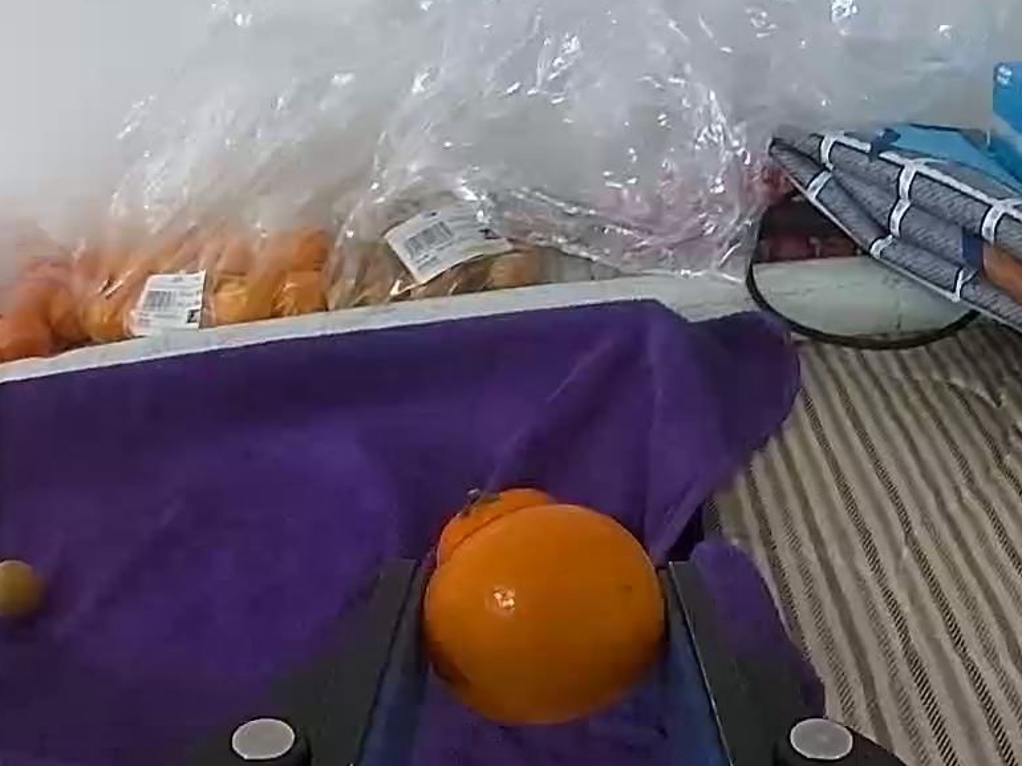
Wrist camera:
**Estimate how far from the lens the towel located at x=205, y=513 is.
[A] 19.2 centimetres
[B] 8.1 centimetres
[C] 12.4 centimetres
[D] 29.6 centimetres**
D

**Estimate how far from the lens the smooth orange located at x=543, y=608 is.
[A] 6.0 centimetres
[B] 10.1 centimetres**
B

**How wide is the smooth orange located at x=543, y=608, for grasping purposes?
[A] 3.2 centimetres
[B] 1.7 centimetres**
A

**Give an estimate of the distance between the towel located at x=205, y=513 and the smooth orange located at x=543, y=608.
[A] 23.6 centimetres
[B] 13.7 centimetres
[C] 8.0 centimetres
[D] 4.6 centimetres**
A

